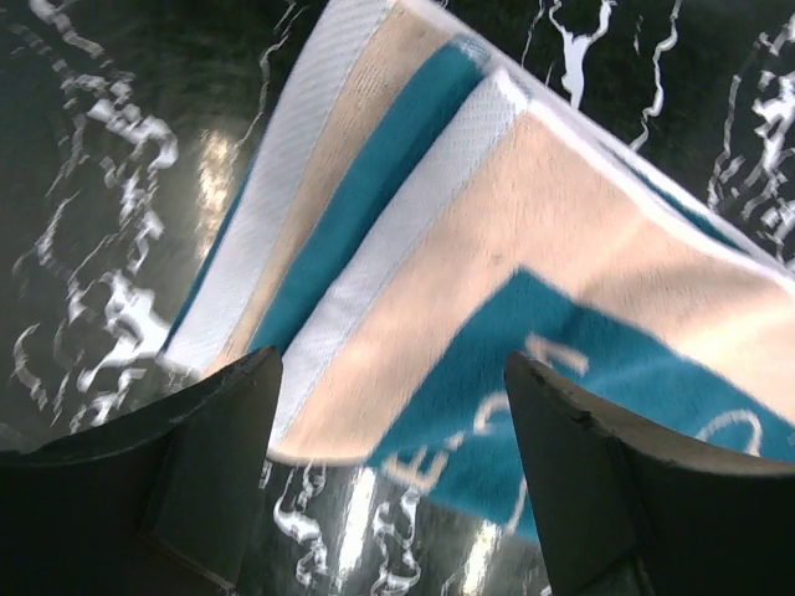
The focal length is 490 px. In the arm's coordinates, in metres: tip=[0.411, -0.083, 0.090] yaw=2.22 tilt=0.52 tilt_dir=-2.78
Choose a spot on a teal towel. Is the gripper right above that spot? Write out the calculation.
Teal towel: pixel (435, 93)
Spot straight below the gripper: (375, 308)
Error right in the picture ≈ 0.023 m
Error up in the picture ≈ 0.079 m
Picture right, in the arm's axes = (cos(yaw), sin(yaw)) = (cos(2.22), sin(2.22)) = (-0.605, 0.797)
Picture up, in the arm's axes = (-sin(yaw), cos(yaw)) = (-0.797, -0.605)
Move = error right × picture right + error up × picture up = 0.023 × (-0.605, 0.797) + 0.079 × (-0.797, -0.605) = (-0.077, -0.029) m
Goal = tip + move = (0.411, -0.083) + (-0.077, -0.029) = (0.334, -0.112) m
Distance to move = √((-0.077)² + (-0.029)²) = 0.082 m
Lined up (within 0.02 m)? 0.082 ≥ 0.02, so no
